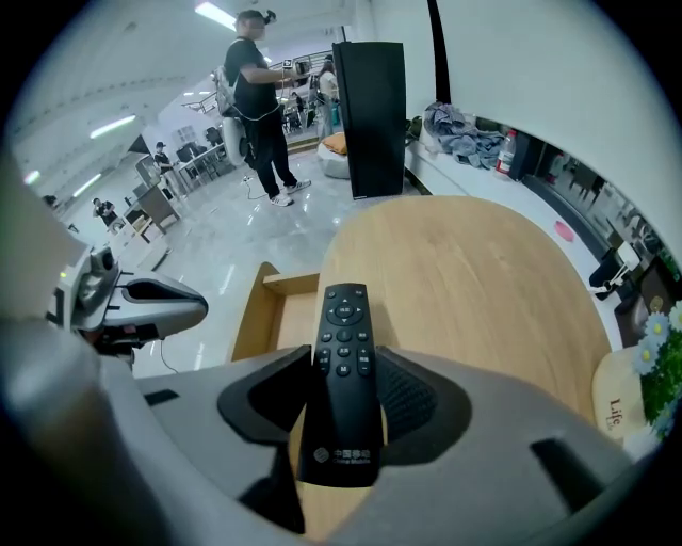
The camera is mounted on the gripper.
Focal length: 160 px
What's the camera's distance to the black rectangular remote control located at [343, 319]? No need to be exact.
13 centimetres

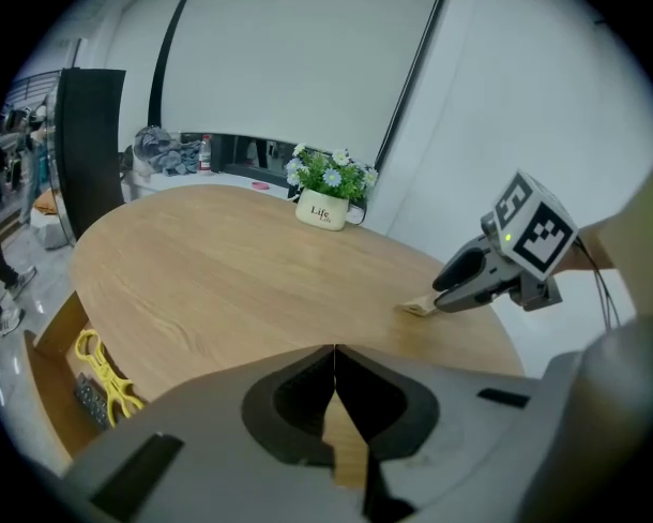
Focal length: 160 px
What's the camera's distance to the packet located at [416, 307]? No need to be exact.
21 centimetres

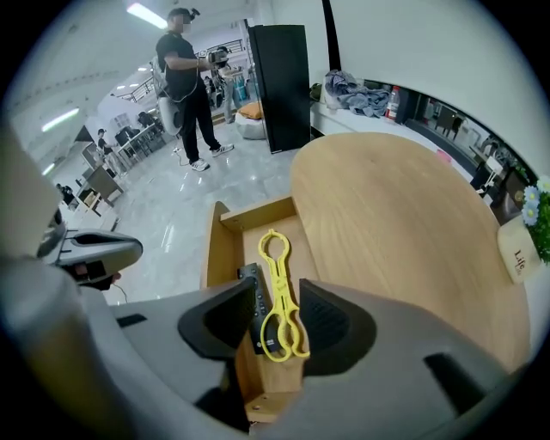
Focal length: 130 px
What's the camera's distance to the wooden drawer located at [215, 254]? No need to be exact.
20 centimetres

